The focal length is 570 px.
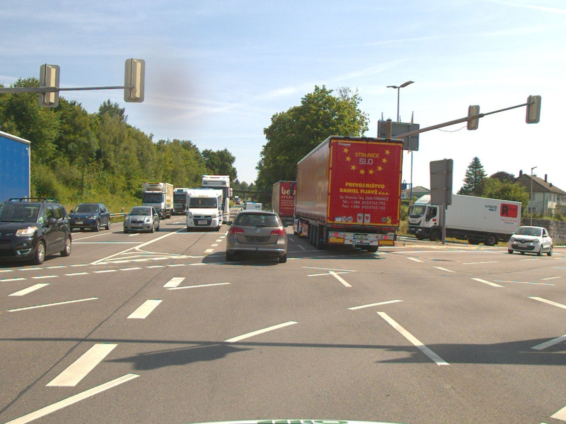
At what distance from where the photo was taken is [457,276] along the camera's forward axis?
14.5m

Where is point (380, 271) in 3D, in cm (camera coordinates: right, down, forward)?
(256, 149, 1505)

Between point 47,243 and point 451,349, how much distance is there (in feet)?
39.9

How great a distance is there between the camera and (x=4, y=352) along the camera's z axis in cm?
592

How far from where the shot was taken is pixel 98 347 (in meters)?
6.17

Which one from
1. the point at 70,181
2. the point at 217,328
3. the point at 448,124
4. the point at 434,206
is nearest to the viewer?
the point at 217,328

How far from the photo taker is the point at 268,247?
15291mm

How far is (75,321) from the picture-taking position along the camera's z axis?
745 centimetres

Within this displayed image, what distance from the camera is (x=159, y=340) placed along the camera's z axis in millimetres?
6554

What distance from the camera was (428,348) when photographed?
6450mm

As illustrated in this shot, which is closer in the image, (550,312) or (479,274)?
(550,312)

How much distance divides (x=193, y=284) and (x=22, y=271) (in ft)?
15.3

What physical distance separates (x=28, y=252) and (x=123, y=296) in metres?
6.51

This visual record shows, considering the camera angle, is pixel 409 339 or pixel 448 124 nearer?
pixel 409 339

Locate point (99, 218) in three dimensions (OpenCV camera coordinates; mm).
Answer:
(-11166, 405, 34641)

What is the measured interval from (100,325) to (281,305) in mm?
3030

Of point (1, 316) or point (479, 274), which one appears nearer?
point (1, 316)

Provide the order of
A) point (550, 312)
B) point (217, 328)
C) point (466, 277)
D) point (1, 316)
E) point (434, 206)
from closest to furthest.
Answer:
1. point (217, 328)
2. point (1, 316)
3. point (550, 312)
4. point (466, 277)
5. point (434, 206)

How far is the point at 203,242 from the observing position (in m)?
23.8

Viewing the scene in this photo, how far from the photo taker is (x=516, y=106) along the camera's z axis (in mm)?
23140

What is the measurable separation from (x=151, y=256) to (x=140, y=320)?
9.85 metres

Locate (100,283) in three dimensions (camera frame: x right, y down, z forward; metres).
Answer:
(-3.55, 1.34, 11.07)

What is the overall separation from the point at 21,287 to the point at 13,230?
4.71 metres
